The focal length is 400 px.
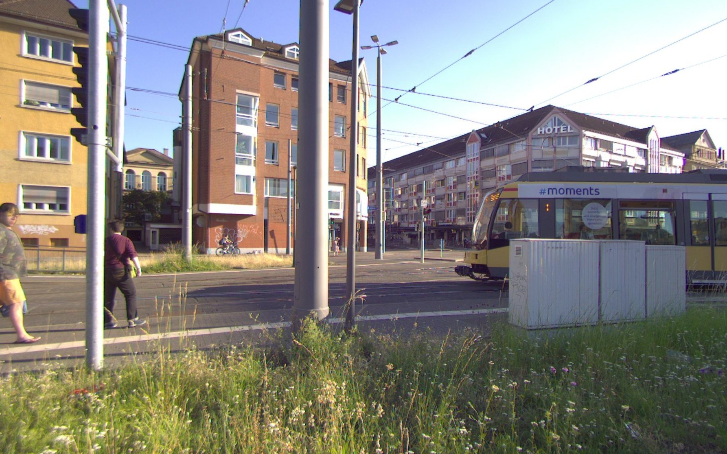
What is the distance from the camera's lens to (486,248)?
37.6 ft

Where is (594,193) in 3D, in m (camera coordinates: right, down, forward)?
(6.52, -0.90, 11.34)

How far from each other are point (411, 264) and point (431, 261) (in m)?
2.09

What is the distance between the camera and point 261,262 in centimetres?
1993

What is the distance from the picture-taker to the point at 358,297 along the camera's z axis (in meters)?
8.90

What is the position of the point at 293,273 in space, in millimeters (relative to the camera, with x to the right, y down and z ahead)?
(-777, 492, 4407)

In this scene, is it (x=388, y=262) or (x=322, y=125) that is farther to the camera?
(x=388, y=262)

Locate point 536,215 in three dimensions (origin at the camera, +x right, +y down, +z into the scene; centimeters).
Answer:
(488, -31, 1131)

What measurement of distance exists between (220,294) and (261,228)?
26957 mm

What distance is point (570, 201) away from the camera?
1360cm

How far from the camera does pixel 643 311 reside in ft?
18.6

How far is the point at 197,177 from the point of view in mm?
32819

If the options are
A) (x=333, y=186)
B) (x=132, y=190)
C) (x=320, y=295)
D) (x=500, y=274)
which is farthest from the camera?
(x=132, y=190)

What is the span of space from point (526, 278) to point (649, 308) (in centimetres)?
185

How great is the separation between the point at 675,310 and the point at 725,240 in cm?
888

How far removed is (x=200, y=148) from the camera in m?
33.1

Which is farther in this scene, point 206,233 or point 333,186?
point 333,186

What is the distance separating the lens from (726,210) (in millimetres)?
11368

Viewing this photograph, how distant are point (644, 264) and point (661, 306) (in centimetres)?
64

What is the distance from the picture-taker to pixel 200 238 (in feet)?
118

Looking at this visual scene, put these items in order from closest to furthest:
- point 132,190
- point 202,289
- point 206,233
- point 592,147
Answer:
1. point 202,289
2. point 206,233
3. point 592,147
4. point 132,190

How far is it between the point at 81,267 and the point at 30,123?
30.0 meters

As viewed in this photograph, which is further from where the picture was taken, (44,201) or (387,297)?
(44,201)
